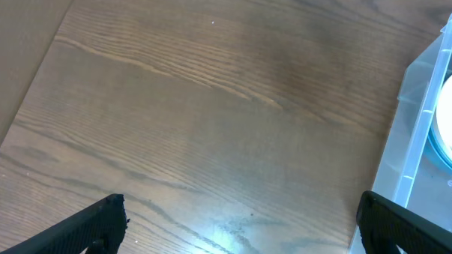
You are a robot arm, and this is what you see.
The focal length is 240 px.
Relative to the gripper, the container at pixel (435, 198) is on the right.
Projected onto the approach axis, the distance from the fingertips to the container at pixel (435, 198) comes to 21.2 cm.
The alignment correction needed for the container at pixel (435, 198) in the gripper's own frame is 31.0 cm right and 20.4 cm down.
